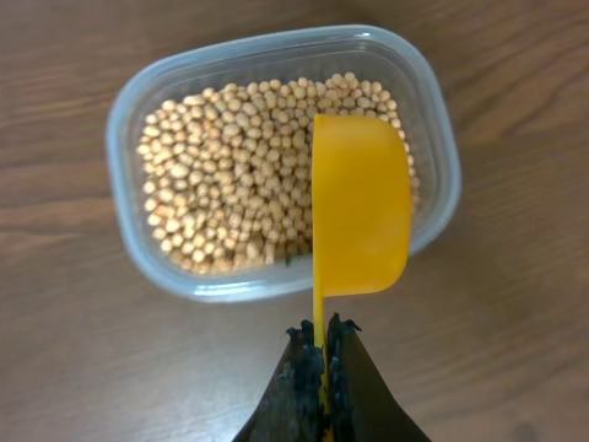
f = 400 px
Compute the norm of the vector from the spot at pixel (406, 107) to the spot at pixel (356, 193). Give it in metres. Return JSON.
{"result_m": 0.133}
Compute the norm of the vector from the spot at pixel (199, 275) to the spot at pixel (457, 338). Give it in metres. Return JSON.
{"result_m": 0.168}
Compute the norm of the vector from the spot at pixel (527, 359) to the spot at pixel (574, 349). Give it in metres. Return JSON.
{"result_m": 0.033}
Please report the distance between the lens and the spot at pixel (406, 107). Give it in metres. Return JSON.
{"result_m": 0.211}
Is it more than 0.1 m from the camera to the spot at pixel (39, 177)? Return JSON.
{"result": true}
